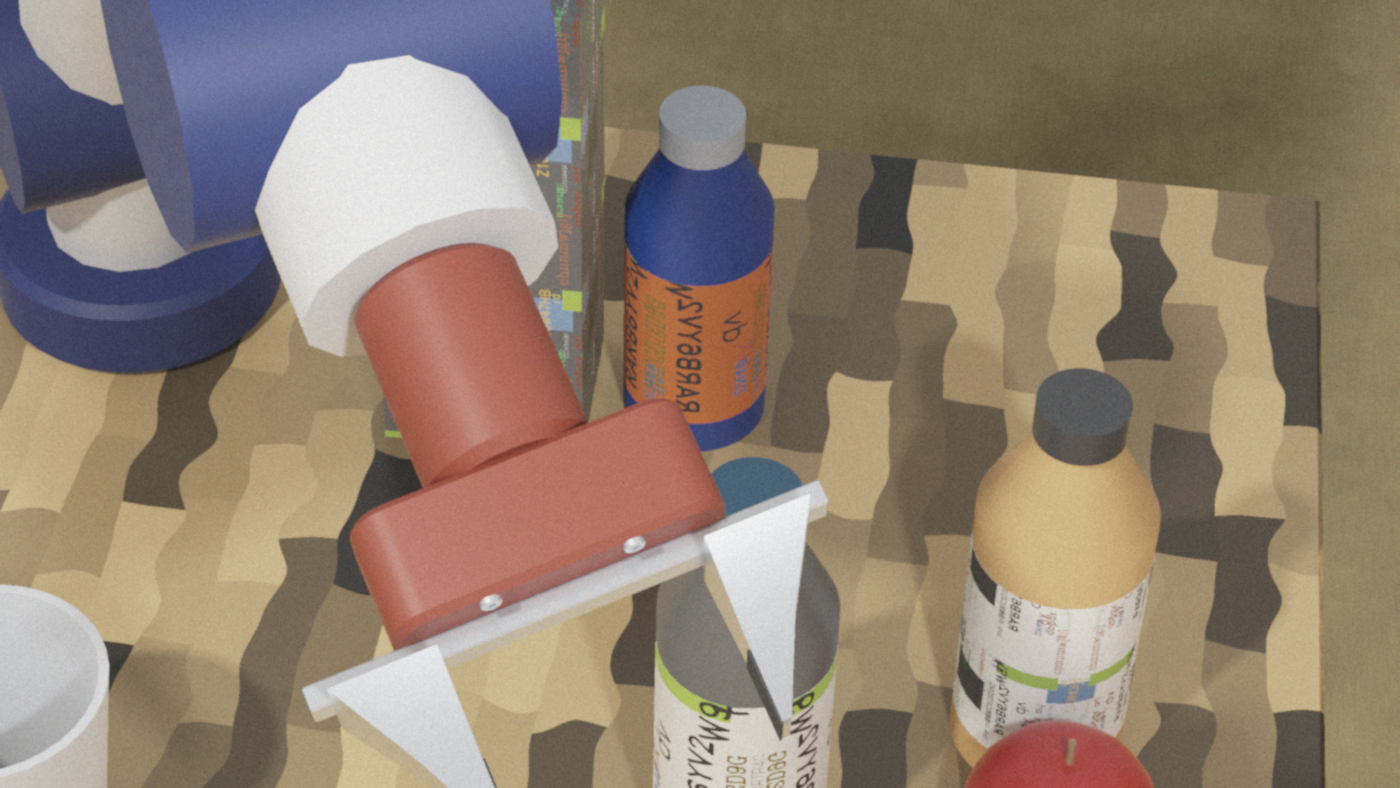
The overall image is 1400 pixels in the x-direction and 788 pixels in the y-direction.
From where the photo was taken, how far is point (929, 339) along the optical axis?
1.222 meters

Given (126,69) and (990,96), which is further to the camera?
(990,96)

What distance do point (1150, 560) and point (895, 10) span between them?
137.9 cm

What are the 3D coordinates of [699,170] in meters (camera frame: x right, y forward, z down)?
(0.000, 1.098, -0.077)

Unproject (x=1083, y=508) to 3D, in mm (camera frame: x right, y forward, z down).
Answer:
(119, 983, 36)

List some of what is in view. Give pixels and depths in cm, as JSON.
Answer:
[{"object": "bottle", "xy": [699, 270], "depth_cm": 111.2}]

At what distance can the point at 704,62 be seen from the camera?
2.297m

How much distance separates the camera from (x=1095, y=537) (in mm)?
986

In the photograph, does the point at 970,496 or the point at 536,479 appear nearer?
the point at 536,479

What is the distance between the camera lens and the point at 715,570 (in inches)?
27.52

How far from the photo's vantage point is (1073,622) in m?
1.005

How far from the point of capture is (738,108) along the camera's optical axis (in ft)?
3.604

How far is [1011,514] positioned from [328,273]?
0.342m

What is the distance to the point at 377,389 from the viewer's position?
1.196 metres

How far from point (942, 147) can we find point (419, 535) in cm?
157.3

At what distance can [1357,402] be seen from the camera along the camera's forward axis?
2063 mm

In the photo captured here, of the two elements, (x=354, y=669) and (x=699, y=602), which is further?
(x=699, y=602)

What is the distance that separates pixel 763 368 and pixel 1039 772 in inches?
9.05
